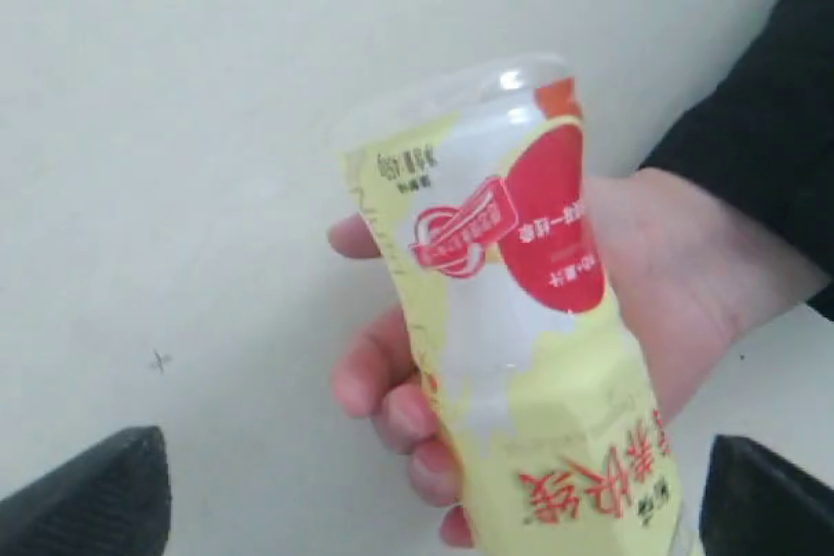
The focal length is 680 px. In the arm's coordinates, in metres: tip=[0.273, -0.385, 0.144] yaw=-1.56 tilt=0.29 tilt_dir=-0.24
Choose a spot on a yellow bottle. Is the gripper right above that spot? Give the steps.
Yellow bottle: pixel (579, 471)
Spot straight below the gripper: (431, 417)
Offset right in the picture ≈ 0.026 m
Offset up in the picture ≈ -0.001 m
Picture right, in the arm's axes = (cos(yaw), sin(yaw)) = (cos(-1.56), sin(-1.56)) = (0.011, -1.000)
Picture up, in the arm's axes = (-sin(yaw), cos(yaw)) = (1.000, 0.011)
Move = offset right × picture right + offset up × picture up = 0.026 × (0.011, -1.000) + (-0.001) × (1.000, 0.011) = (-0.001, -0.026) m
New position = tip + move = (0.273, -0.385) + (-0.001, -0.026) = (0.272, -0.411) m
Length of the move = √((-0.001)² + (-0.026)²) = 0.026 m
Lined up (within 0.02 m)? 0.026 ≥ 0.02, so no
